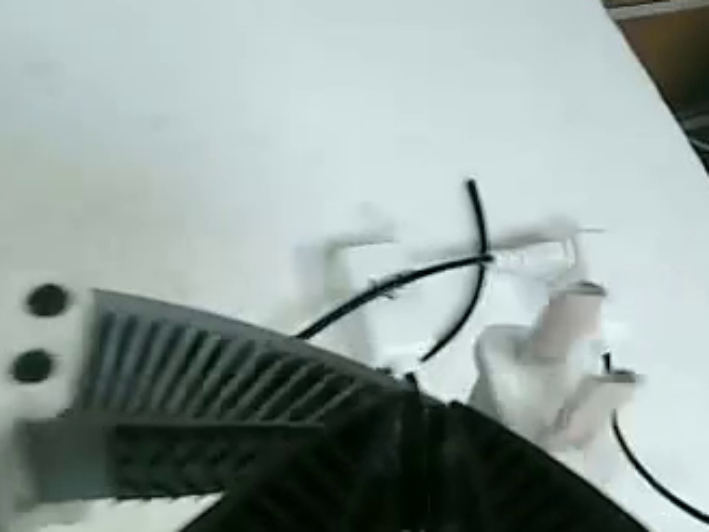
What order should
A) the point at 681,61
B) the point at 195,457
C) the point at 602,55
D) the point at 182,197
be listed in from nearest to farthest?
the point at 195,457 < the point at 182,197 < the point at 602,55 < the point at 681,61

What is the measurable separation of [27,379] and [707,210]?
44.4 cm

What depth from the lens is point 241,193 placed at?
424 millimetres

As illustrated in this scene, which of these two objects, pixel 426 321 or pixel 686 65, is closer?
pixel 426 321

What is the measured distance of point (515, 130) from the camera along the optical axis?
0.501 metres

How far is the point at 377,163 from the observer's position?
1.503 ft

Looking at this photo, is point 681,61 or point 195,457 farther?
point 681,61

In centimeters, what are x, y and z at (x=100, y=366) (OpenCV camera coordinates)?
(-4.0, 1.6, 16.1)

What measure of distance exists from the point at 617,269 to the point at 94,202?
24.7cm

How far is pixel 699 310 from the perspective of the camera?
48.5cm

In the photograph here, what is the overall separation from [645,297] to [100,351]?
0.365 m

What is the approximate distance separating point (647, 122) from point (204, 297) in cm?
28.3

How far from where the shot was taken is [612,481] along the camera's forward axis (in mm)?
417

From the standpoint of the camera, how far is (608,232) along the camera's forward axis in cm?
48.9

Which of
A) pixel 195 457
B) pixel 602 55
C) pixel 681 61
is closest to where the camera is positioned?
pixel 195 457

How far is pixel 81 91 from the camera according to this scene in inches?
16.66

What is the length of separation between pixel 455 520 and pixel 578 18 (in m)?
0.491

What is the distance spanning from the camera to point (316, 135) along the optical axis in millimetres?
454

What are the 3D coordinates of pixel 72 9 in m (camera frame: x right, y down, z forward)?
(-0.120, -0.110, 0.440)

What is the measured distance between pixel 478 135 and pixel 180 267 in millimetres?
173

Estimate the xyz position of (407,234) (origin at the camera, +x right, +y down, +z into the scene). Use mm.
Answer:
(24, -14, 444)

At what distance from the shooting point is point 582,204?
492 mm

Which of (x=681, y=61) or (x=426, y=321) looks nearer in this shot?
(x=426, y=321)
